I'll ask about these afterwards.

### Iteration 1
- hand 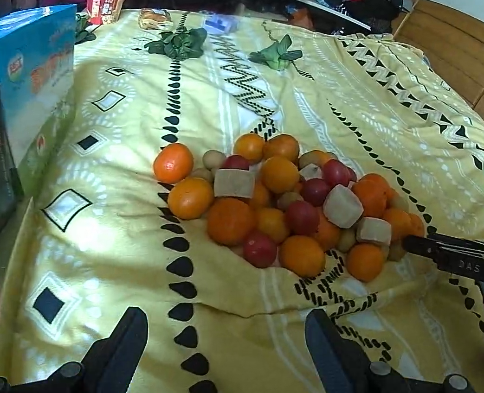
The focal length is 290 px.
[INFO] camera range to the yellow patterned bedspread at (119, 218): 200 mm.
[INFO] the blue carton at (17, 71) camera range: 139 mm.
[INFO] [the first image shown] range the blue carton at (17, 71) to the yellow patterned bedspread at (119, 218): 141 mm.
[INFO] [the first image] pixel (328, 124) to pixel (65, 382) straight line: 483 mm.

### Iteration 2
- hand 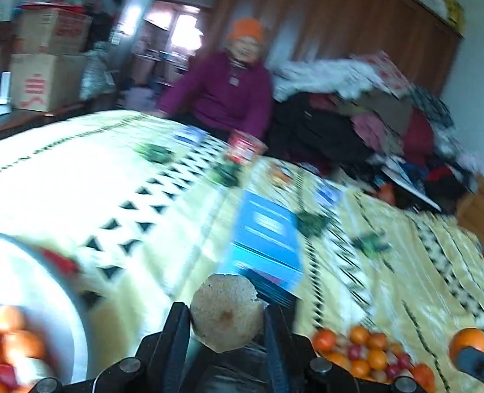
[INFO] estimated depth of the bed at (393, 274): 757 mm.
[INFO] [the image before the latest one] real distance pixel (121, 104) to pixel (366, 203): 306 mm.
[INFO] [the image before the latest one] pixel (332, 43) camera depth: 983 mm.
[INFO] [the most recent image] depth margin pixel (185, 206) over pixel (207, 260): 144 mm.
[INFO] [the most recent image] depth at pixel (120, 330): 282 mm.
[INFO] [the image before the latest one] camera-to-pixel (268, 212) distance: 246 mm.
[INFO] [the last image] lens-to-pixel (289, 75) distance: 1571 mm.
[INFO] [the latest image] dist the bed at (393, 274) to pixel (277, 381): 835 mm.
